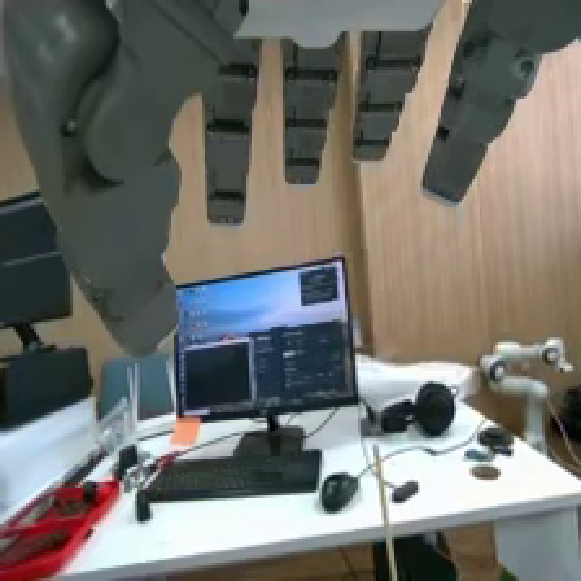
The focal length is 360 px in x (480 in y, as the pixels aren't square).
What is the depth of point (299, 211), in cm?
266.6
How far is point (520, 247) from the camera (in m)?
2.60
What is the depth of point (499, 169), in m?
2.60
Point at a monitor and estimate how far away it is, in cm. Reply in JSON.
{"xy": [268, 343], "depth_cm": 105.2}
